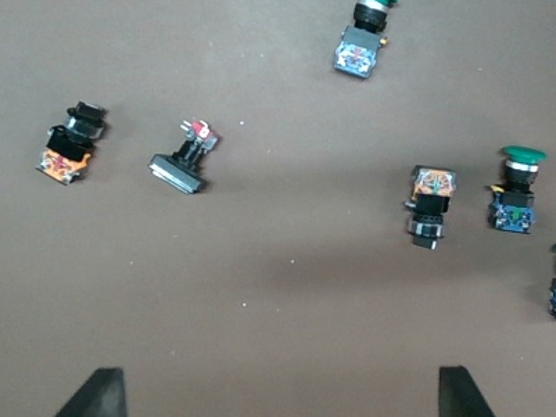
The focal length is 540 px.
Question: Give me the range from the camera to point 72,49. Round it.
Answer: I'd say 52 cm.

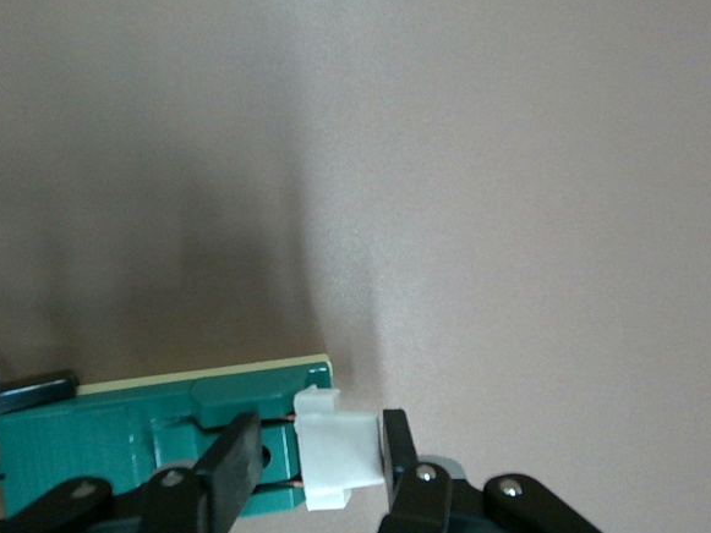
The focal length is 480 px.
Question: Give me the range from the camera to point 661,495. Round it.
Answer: I'd say 23 cm.

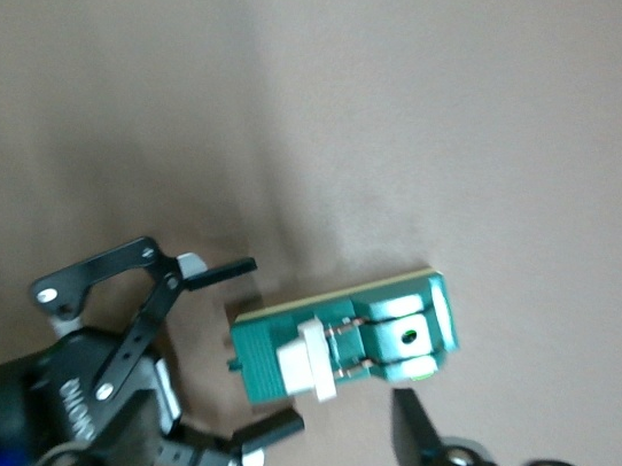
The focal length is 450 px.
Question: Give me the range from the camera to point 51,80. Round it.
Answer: I'd say 26 cm.

